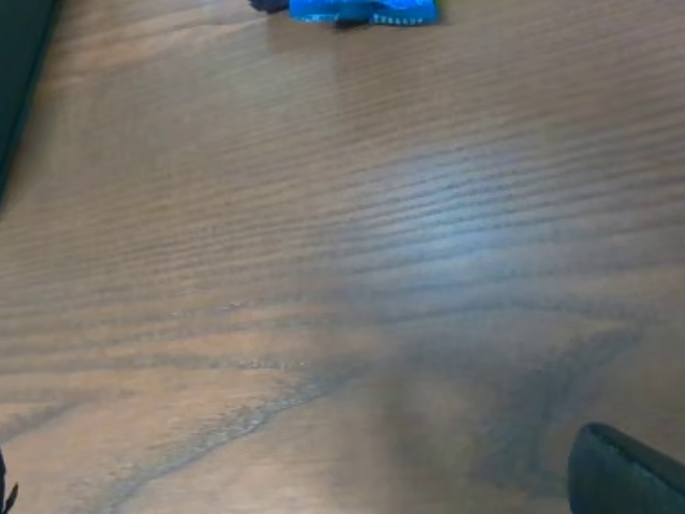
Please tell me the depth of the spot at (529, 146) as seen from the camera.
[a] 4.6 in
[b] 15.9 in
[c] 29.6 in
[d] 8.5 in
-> d
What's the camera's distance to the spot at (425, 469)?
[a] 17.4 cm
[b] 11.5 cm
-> a
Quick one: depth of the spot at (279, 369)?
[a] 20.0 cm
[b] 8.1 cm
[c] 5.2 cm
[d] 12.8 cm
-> a
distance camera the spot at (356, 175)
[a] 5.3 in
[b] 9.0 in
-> b
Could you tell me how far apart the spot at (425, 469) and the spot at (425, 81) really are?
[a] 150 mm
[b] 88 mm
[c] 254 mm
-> a
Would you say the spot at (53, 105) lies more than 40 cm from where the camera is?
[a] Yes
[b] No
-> b
